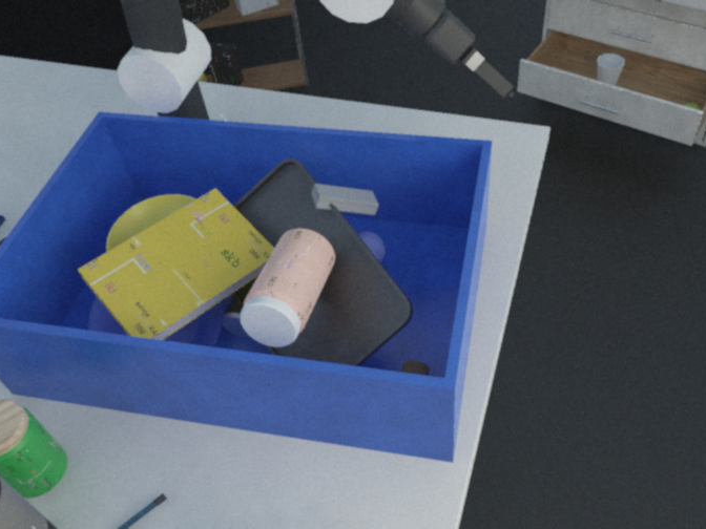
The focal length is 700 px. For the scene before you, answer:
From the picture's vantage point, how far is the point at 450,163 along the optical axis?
99.8cm

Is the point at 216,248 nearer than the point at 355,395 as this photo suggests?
No

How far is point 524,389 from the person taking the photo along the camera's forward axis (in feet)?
5.83

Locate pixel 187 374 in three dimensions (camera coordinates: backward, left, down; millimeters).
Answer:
(-818, 190, 126)

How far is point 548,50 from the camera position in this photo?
242.3cm

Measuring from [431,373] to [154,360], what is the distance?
35.0 cm

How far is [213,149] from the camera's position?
108.5 cm

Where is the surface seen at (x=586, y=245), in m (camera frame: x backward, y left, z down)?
(-2.072, -0.698, -0.058)

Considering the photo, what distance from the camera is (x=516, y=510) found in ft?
5.18

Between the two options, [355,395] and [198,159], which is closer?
[355,395]

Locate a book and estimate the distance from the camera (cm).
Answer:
(178, 268), 91.8 cm

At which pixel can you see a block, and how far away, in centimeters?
(345, 198), 94.5 centimeters

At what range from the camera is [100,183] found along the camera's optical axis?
1.10 m

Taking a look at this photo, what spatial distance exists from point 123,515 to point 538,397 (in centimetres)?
117.7

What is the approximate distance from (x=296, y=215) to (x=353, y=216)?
180 millimetres

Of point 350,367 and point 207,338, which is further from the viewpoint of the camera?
point 207,338

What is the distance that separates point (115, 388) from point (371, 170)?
0.46 meters

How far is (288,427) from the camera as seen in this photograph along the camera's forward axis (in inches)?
34.18

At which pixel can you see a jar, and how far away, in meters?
(16,447), 0.798 meters

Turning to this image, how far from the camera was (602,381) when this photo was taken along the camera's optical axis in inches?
69.65
